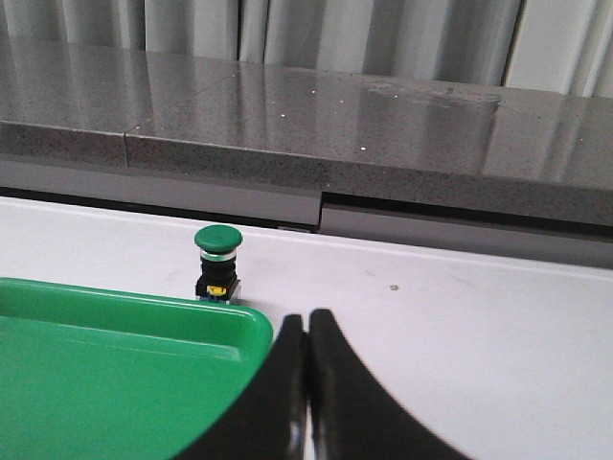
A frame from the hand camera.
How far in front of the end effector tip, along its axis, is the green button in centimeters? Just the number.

25.0

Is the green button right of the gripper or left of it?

left

